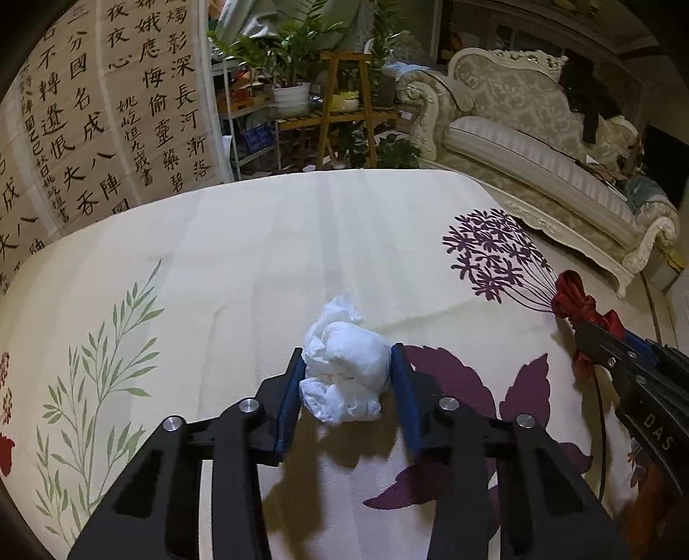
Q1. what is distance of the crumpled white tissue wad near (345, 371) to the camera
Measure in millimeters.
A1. Looks like 98mm.

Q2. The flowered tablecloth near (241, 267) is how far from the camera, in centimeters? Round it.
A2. It's roughly 17cm from the lens.

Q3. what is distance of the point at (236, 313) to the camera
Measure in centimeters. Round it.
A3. It's roughly 15cm from the lens.

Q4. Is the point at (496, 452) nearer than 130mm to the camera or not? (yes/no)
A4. yes

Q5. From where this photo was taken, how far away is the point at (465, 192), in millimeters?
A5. Looks like 248mm.

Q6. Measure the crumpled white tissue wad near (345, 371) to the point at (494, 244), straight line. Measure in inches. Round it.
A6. Straight line: 7in.

